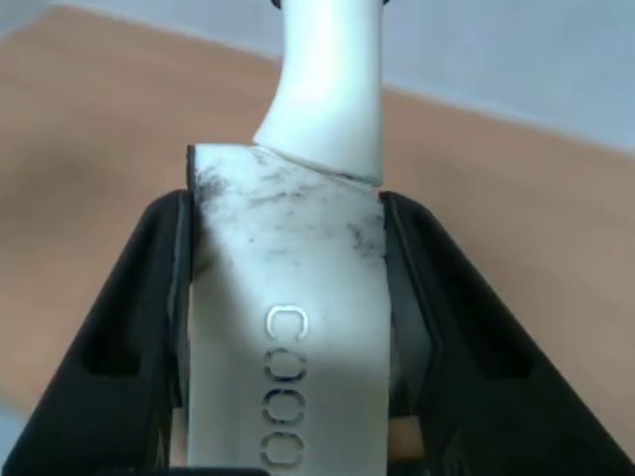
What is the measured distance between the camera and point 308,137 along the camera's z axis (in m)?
0.122

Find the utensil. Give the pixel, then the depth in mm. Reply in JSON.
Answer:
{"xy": [325, 76], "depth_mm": 123}

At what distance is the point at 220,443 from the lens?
0.116 meters

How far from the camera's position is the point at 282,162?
0.123 meters

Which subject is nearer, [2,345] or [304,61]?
[304,61]

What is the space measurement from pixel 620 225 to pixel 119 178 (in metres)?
0.593

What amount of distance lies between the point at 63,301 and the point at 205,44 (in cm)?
53.8

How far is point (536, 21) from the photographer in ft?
2.041

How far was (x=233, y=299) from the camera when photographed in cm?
11.7

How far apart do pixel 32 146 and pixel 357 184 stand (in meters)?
0.823

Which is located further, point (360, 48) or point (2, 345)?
point (2, 345)

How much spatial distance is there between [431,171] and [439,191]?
3.7cm

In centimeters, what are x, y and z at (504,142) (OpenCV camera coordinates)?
(22.5, -11.7, 70.6)

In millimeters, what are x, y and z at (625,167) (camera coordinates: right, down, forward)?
(336, -78, 654)

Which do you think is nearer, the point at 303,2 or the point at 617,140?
the point at 303,2

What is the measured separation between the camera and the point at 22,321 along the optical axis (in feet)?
1.907

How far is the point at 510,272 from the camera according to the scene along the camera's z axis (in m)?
0.578

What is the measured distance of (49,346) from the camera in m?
0.556
